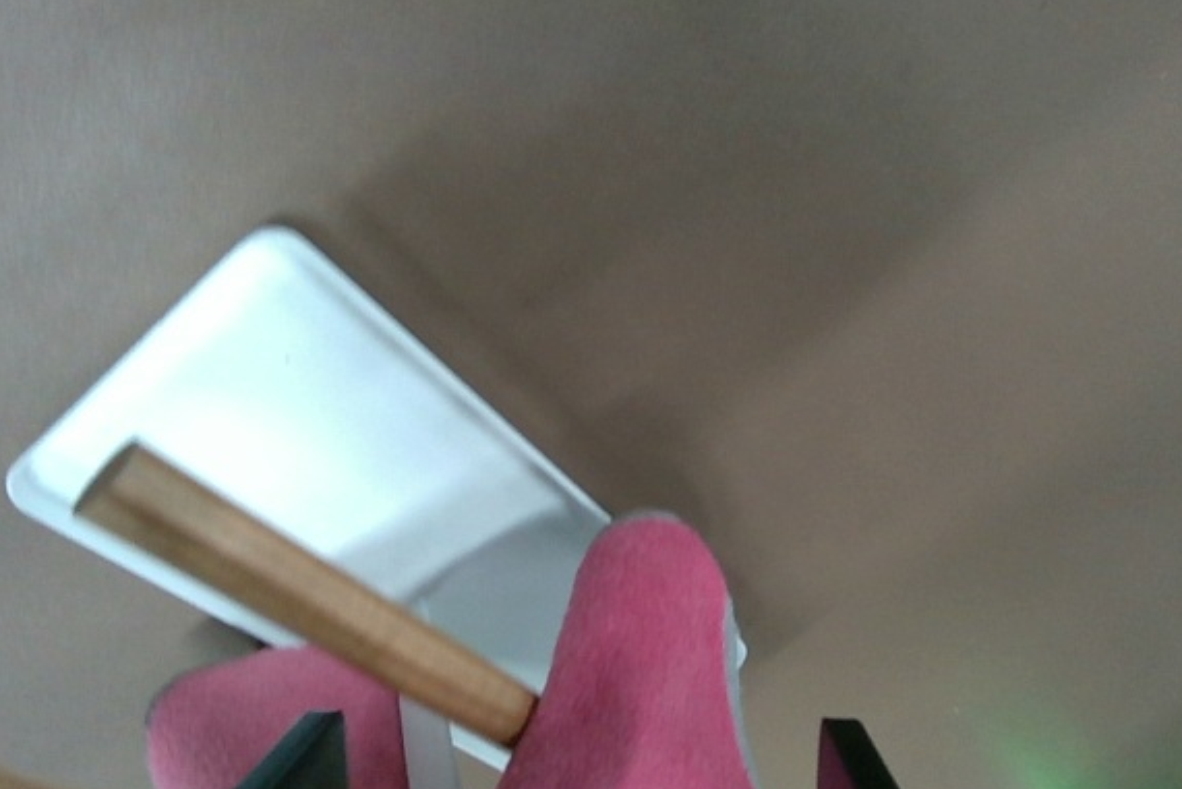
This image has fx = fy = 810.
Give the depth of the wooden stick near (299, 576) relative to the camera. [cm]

Depth: 14.4 centimeters.

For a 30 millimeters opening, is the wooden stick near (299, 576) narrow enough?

Yes

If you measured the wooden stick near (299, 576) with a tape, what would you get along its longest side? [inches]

Best guess, 4.0 inches.

